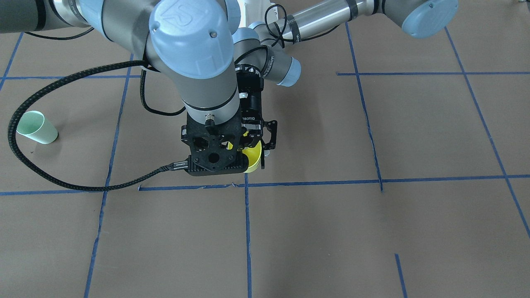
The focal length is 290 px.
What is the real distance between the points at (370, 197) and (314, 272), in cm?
27.3
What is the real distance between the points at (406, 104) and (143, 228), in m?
0.913
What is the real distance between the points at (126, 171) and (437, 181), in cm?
93.1
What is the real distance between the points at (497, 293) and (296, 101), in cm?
76.9
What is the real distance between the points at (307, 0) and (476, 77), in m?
0.699
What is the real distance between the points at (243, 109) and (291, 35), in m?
0.310
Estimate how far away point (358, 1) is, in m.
0.773
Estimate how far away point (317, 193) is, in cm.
83.6
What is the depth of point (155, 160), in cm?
85.7
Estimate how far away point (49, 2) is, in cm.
53.2
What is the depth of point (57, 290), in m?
0.705
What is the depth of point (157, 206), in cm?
79.8
